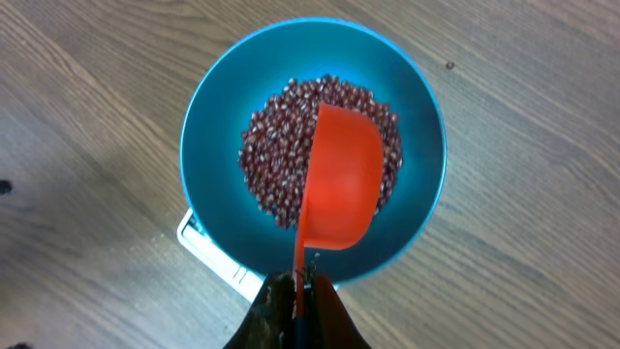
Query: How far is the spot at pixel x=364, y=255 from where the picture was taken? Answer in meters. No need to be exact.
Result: 0.21 m
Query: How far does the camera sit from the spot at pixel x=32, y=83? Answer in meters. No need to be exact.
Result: 0.35 m
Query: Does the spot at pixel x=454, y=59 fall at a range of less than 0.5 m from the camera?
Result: Yes
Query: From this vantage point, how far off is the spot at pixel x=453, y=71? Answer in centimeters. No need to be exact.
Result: 27 cm
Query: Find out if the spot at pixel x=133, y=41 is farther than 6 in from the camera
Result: Yes
